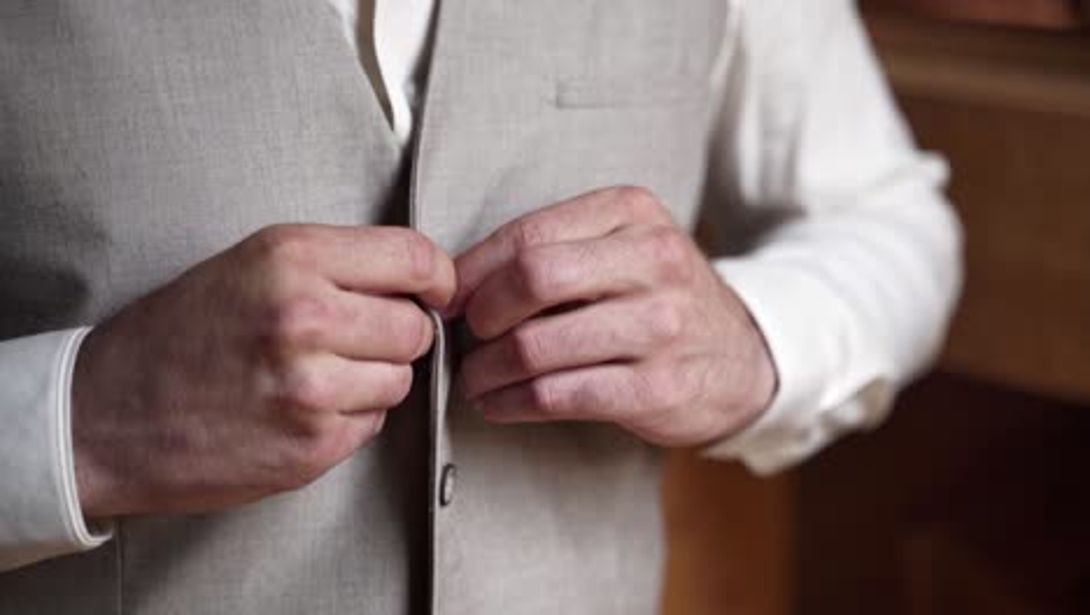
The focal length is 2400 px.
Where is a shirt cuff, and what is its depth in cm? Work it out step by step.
Position in the image: (802, 369)
Edge pixels: (783, 264), (814, 453)
Size in pixels = √((814 − 783)² + (453 − 264)²) = 192 px
Physical size ≈ 8.6 cm
Depth = focal length × physical size / size in pixels = 2400 × 8.6 / 192 = 107.5 cm
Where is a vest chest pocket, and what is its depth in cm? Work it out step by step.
Position in the image: (632, 92)
Edge pixels: (555, 94), (709, 89)
Size in pixels = √((709 − 555)² + (94 − 89)²) = 154 px
Physical size ≈ 6.4 cm
Depth = focal length × physical size / size in pixels = 2400 × 6.4 / 154 = 99.7 cm
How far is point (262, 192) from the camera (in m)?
0.914
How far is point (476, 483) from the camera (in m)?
0.974
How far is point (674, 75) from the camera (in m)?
1.022
